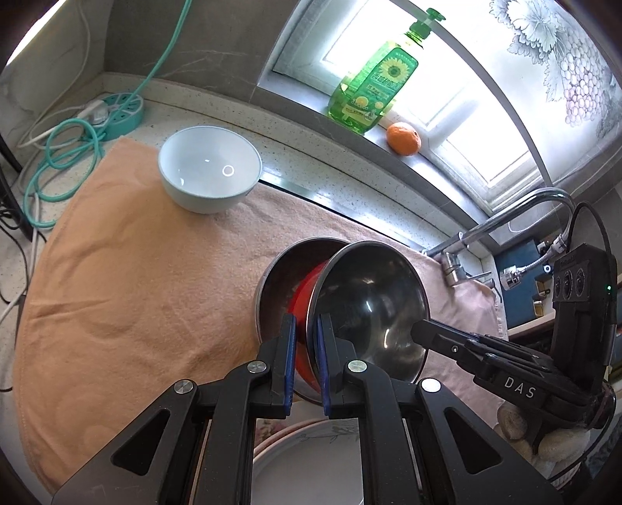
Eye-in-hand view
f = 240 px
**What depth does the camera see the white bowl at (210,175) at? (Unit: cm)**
23.7 centimetres

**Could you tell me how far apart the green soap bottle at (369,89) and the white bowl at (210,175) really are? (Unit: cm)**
28.1 centimetres

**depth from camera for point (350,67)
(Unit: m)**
0.382 metres

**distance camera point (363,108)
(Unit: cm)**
33.8 centimetres

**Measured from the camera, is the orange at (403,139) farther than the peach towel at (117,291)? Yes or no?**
yes

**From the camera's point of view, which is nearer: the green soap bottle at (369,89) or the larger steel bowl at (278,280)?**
the larger steel bowl

